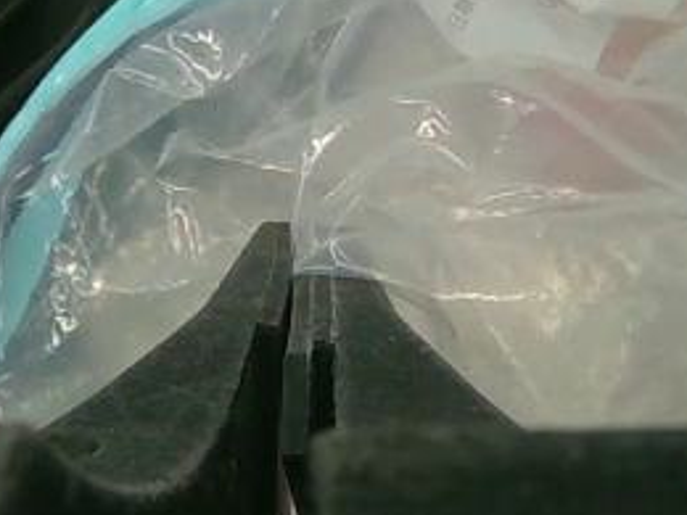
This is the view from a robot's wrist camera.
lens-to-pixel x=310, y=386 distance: 9 centimetres
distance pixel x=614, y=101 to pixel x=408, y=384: 12 centimetres
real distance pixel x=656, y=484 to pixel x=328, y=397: 6 centimetres
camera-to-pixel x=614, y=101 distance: 20 centimetres
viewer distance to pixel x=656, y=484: 3 centimetres
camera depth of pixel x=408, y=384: 9 centimetres
